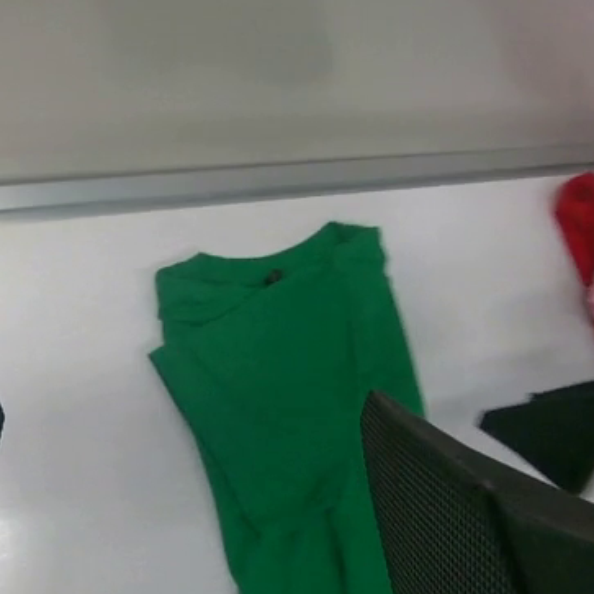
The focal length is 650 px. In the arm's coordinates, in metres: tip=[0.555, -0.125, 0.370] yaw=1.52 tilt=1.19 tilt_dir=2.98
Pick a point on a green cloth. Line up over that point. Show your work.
Green cloth: pixel (280, 341)
Spot straight below the gripper: (74, 481)
Gap right in the picture ≈ 0.159 m
Gap up in the picture ≈ 0.115 m
Picture right, in the arm's axes = (cos(yaw), sin(yaw)) = (cos(1.52), sin(1.52)) = (0.051, 0.999)
Picture up, in the arm's axes = (-sin(yaw), cos(yaw)) = (-0.999, 0.051)
Move = gap right · picture right + gap up · picture up = 0.159 · (0.051, 0.999) + 0.115 · (-0.999, 0.051) = (-0.107, 0.165) m
Target = tip + move = (0.555, -0.125) + (-0.107, 0.165) = (0.448, 0.040) m
Distance to move = √((-0.107)² + 0.165²) = 0.197 m
Lined up before the move (within 0.02 m)? 0.197 ≥ 0.02, so no
